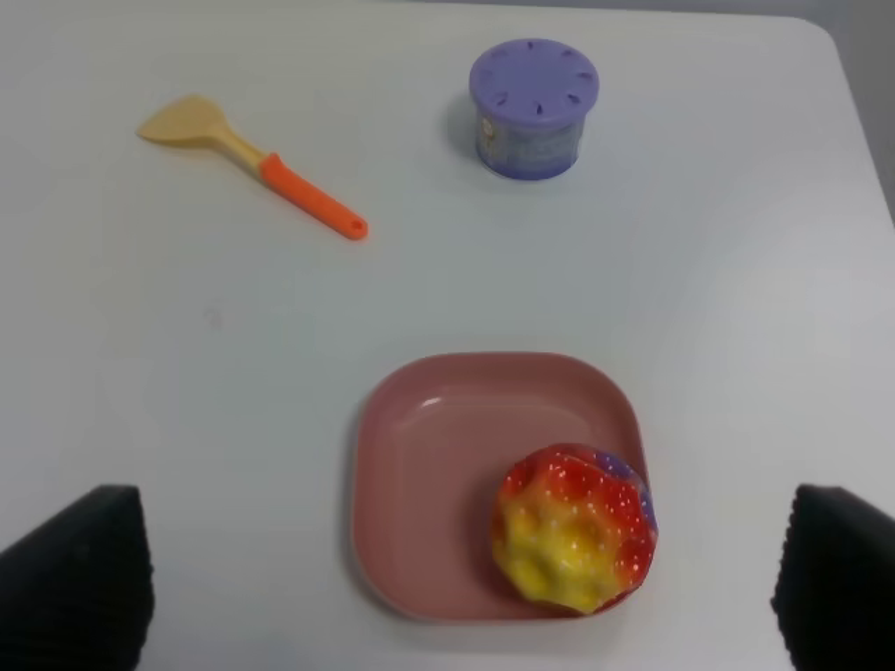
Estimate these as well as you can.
Hey, how wide's the ball located at (574, 529)? Reply in plain English.
Answer: 6.3 centimetres wide.
